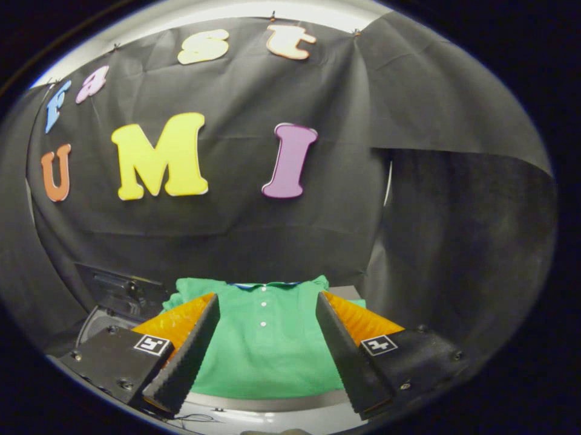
Input: How far does the point at (135, 105) lie from the point of view of this shot, in cm?
Output: Roughly 41.2cm
Input: Quick one: the point at (289, 221) nearer the lens than the green polo shirt @ (266, 350)? Write 1 for yes and 0 for no.
Output: 0
Input: The point at (126, 312) and the point at (333, 130): which is further from the camera?
Output: The point at (333, 130)
Input: Give me the range from the camera to the point at (172, 177). [cm]
Output: Roughly 55.8cm
